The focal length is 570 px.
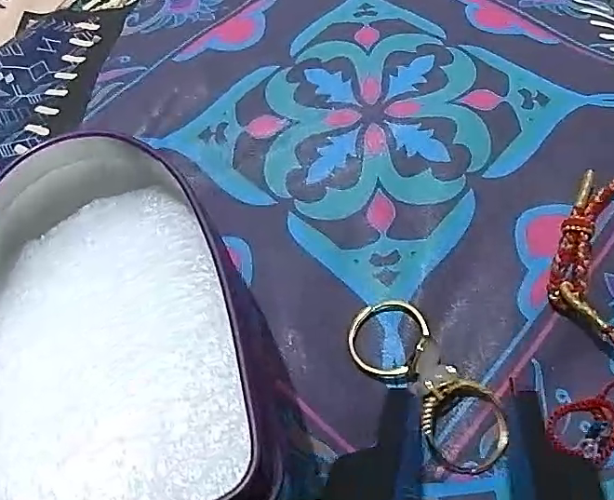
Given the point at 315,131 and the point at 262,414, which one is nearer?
the point at 262,414

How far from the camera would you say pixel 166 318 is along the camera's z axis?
0.104 metres

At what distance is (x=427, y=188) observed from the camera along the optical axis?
14.4 cm

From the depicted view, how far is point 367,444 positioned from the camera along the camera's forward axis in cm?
11.4

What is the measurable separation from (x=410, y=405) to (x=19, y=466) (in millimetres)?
79

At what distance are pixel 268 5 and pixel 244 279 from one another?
10.4cm

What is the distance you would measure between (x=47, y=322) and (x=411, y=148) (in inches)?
3.97

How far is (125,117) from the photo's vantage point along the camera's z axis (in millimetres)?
170

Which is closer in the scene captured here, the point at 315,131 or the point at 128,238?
the point at 128,238

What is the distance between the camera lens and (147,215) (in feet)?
0.387

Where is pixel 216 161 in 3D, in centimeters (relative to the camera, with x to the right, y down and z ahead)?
(-2.6, -2.4, 15.9)

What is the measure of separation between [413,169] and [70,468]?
0.356 ft

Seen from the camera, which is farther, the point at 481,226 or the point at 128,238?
the point at 481,226

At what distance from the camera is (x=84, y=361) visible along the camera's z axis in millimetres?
107

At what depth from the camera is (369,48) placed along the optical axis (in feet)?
0.551

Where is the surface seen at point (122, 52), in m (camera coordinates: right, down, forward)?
(-0.069, -0.068, 0.189)

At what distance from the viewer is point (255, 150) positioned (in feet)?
0.520
